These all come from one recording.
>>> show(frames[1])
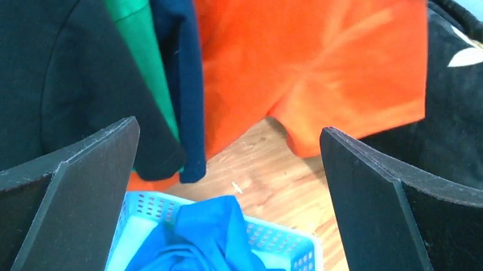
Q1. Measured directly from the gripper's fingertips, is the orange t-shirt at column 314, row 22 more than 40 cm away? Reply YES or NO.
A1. NO.

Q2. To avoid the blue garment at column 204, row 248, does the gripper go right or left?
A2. Right.

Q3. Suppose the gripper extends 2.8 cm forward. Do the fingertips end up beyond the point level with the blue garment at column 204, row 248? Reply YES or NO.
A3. YES.

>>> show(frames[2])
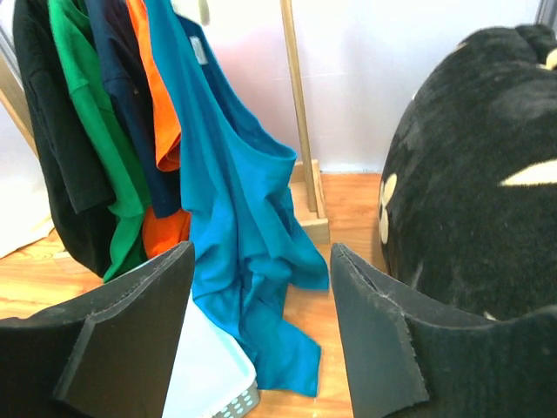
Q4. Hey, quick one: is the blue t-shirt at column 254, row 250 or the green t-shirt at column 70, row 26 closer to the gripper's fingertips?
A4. The blue t-shirt.

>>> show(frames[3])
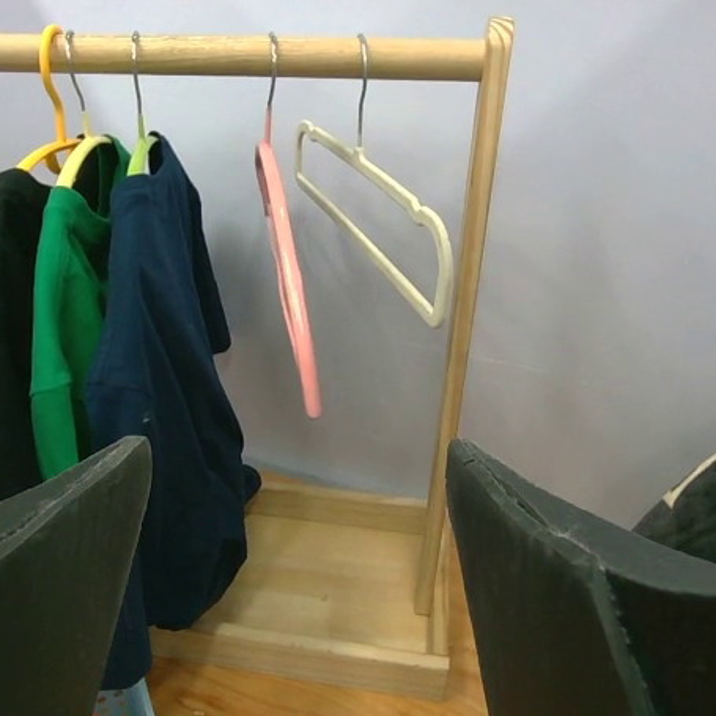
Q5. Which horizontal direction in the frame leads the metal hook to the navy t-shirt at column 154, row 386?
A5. Left.

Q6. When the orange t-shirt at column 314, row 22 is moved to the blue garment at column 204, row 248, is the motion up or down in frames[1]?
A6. Down.

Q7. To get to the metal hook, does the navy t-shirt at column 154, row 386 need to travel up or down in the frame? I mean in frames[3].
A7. Up.

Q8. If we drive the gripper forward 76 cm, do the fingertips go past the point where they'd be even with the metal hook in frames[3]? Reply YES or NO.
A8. YES.

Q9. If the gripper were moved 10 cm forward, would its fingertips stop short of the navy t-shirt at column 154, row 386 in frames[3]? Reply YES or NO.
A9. YES.

